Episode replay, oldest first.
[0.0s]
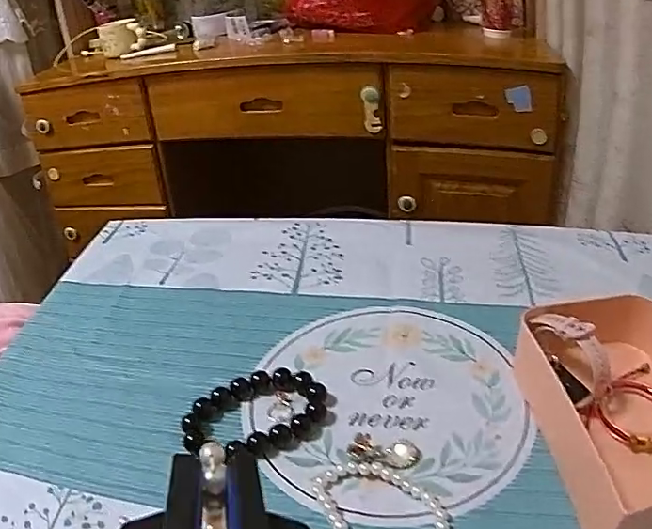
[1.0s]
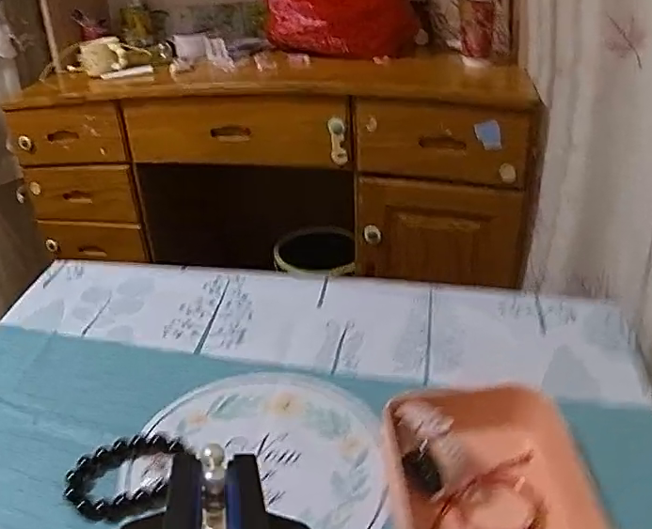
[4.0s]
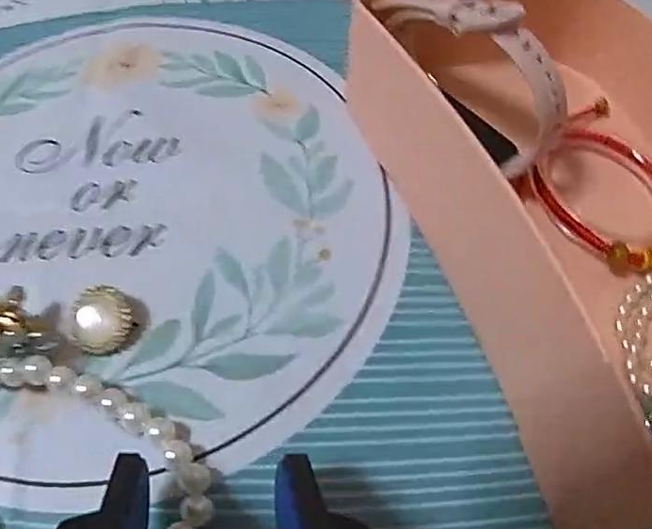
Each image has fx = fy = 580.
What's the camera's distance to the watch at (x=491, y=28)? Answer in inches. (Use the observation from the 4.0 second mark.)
around 5.8 inches
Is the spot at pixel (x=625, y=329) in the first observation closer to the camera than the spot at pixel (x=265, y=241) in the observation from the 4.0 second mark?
no
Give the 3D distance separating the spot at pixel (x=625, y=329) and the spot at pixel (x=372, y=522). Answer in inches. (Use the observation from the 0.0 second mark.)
around 10.0 inches
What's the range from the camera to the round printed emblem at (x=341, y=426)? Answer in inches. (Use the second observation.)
around 17.3 inches
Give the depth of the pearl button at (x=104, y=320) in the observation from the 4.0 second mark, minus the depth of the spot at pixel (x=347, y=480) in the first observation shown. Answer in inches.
-7.3 inches
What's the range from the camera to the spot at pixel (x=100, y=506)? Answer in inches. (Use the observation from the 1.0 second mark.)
around 14.1 inches
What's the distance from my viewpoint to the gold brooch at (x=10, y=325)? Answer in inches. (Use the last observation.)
around 5.3 inches
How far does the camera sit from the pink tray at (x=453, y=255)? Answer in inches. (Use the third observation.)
around 6.3 inches
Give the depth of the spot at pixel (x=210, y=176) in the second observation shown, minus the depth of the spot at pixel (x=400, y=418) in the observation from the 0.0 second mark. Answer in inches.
45.8 inches
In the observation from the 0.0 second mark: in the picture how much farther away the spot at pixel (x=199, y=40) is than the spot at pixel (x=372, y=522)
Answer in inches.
around 34.6 inches
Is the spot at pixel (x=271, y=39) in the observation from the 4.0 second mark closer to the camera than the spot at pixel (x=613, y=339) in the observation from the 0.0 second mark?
yes
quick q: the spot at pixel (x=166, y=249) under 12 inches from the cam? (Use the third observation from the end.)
no
